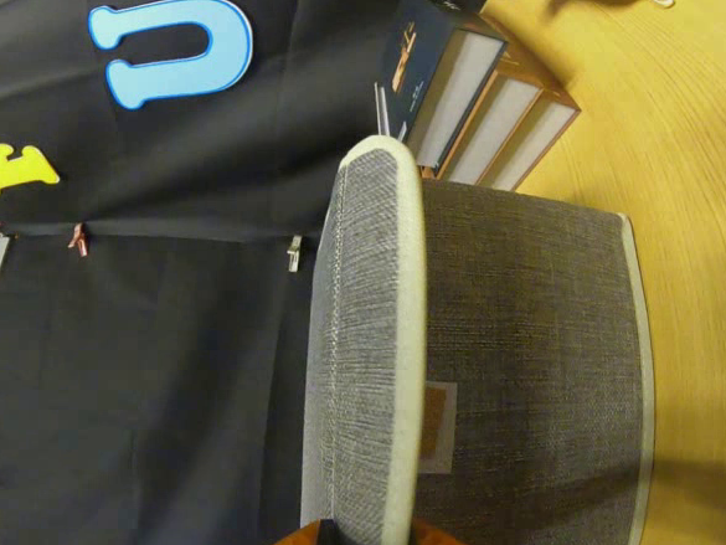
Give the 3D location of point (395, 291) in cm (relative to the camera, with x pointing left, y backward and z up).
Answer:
(-0.9, -11.3, -0.6)

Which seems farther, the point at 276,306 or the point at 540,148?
the point at 276,306

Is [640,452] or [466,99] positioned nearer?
[640,452]

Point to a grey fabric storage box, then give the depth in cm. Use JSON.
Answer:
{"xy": [542, 390], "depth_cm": 16.9}

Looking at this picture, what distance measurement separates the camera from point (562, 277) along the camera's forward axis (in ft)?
0.64

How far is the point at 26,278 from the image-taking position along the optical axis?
40.65 inches

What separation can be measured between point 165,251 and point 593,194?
3.662ft

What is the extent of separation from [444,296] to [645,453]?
0.538ft

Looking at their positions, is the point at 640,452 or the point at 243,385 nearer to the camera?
the point at 640,452

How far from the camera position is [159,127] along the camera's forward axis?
2.580 ft

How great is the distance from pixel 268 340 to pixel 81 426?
63.5 cm

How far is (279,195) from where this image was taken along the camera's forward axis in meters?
1.02

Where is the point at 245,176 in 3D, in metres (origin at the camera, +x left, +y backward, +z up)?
(0.285, -0.960, 0.282)

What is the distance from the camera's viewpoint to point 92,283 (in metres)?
1.05

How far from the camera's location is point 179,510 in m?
0.81

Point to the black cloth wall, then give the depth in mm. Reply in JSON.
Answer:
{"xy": [145, 365], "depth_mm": 967}

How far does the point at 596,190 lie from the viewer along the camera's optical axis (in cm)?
27.2

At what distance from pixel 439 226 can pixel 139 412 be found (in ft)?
3.47

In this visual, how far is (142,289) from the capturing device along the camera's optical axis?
1051mm
